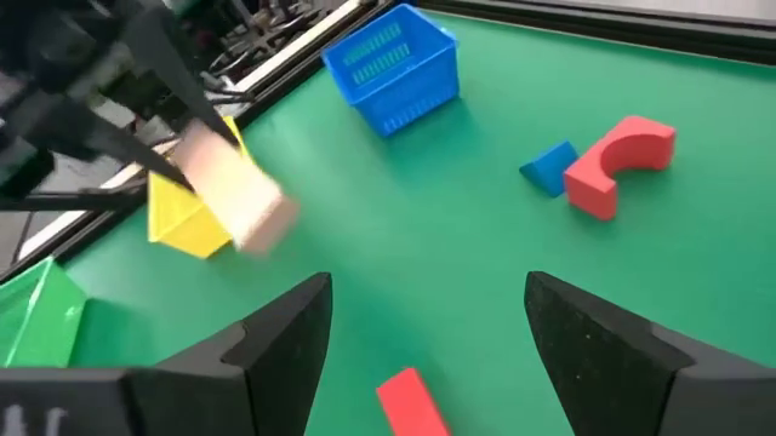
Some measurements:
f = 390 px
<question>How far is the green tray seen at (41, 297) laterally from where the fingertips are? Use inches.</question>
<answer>13.6 inches left to line up with the green tray seen at (41, 297).</answer>
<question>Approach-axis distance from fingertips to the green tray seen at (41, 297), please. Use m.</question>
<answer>0.226 metres forward.</answer>
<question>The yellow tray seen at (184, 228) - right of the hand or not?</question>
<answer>no</answer>
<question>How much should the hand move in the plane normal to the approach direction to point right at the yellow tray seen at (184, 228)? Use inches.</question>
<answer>The sideways and vertical offset from the gripper's axis to the yellow tray seen at (184, 228) is 7.8 inches left and 3.0 inches down.</answer>
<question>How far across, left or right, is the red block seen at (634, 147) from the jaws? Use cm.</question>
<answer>For the red block seen at (634, 147): 14.4 centimetres right.</answer>
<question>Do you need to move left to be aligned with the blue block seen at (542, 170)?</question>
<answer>no</answer>
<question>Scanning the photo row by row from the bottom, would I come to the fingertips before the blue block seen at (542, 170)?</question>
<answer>Yes.</answer>
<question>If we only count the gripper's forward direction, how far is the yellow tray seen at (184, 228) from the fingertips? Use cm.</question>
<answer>23.3 centimetres.</answer>
